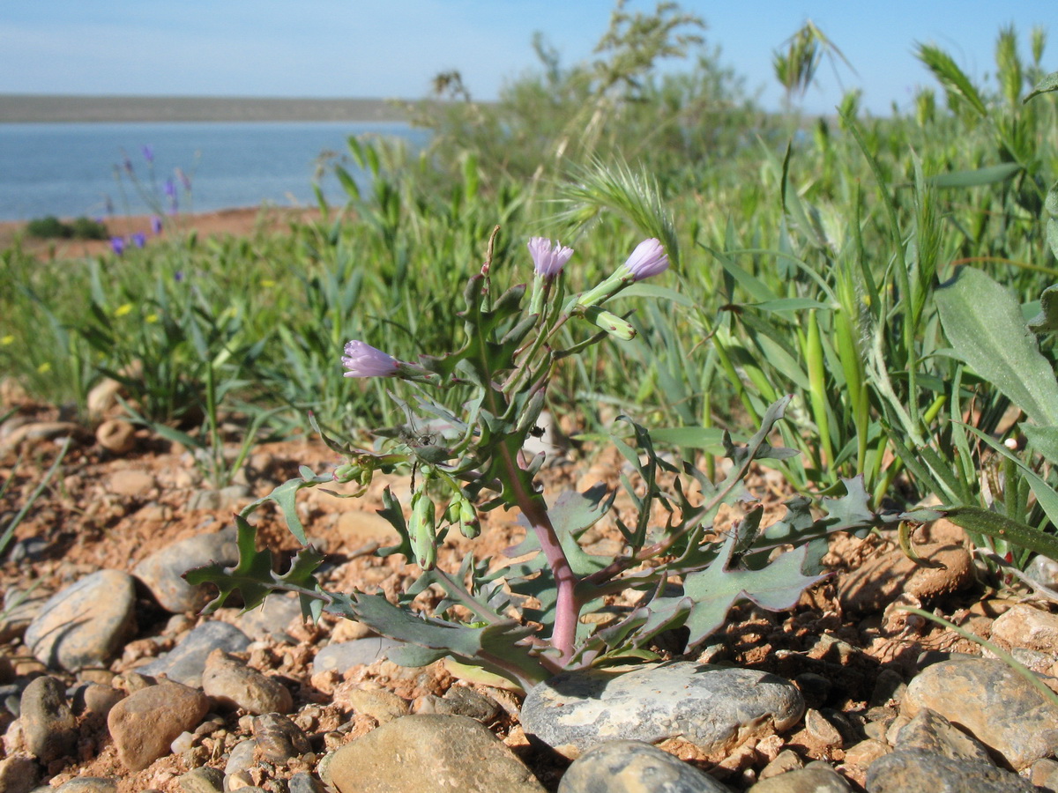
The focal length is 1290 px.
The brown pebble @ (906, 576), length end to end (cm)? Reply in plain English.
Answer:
Maybe 3.8 cm.
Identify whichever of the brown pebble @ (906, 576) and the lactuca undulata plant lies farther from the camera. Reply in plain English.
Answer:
The brown pebble.
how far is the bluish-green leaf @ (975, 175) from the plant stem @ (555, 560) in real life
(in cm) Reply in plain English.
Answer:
About 21.1 cm apart.
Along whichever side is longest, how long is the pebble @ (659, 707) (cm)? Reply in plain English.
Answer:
I'd put the pebble @ (659, 707) at 6.5 cm.
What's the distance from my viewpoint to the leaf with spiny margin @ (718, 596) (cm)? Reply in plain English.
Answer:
The depth is 29.3 cm.
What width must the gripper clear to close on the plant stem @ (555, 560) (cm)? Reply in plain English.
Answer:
0.4 cm or so.
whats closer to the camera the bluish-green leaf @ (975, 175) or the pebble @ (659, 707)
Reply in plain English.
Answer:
The pebble is closer.
